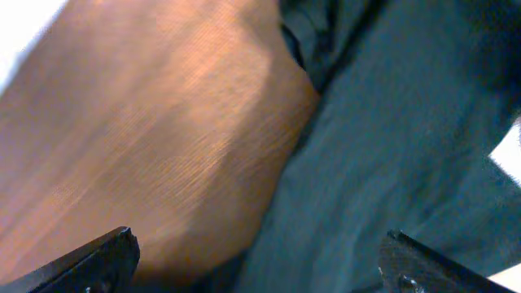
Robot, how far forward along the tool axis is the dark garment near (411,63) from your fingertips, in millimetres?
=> Roughly 139 millimetres.
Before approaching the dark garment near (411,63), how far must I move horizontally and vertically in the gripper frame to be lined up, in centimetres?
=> Right 11.7 centimetres, up 4.5 centimetres.
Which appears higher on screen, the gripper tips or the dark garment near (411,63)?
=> The dark garment near (411,63).
